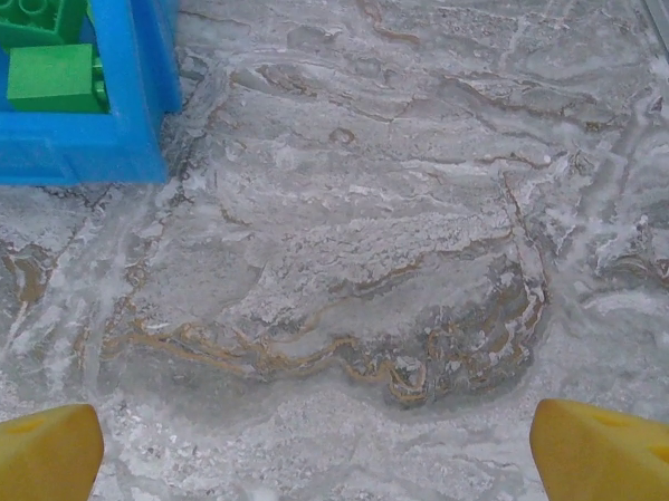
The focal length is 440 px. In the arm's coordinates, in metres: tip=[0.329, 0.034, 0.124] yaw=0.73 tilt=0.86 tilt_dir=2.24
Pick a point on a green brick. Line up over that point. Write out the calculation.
Green brick: at (59, 77)
Where the gripper would land: (299, 438)
Error right in the picture ≈ -0.119 m
Error up in the picture ≈ 0.161 m
Picture right, in the arm's axes = (cos(yaw), sin(yaw)) = (cos(0.73), sin(0.73)) = (0.745, 0.667)
Picture up, in the arm's axes = (-sin(yaw), cos(yaw)) = (-0.667, 0.745)
Move = error right · picture right + error up · picture up = -0.119 · (0.745, 0.667) + 0.161 · (-0.667, 0.745) = (-0.196, 0.041) m
New position = tip + move = (0.329, 0.034) + (-0.196, 0.041) = (0.133, 0.075) m
Length of the move = √((-0.196)² + 0.041²) = 0.200 m
Lined up to begin with (within 0.02 m)? 0.200 ≥ 0.02, so no
